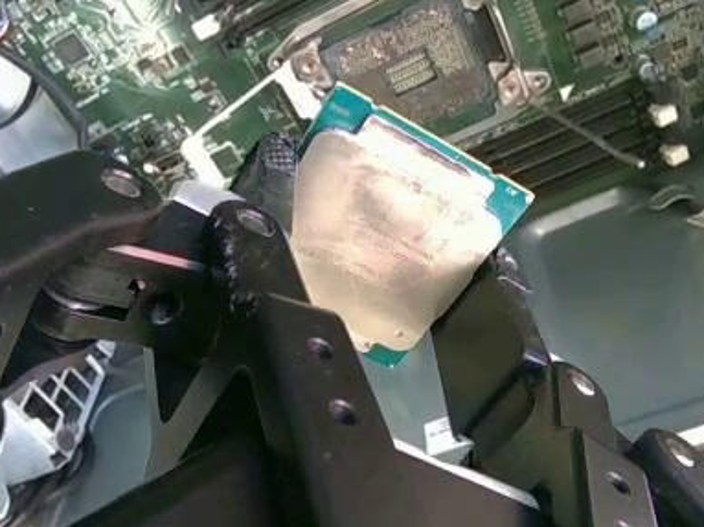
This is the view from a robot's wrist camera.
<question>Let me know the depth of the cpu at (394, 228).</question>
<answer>Approx. 14.3 cm.</answer>
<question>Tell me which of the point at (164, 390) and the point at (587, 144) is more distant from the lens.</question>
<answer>The point at (587, 144).</answer>
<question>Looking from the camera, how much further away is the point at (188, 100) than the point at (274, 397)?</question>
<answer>Approx. 23.5 cm.</answer>
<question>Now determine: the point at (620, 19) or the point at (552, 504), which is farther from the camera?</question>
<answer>The point at (620, 19).</answer>
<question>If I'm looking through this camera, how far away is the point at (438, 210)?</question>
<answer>Approx. 14.1 cm.</answer>
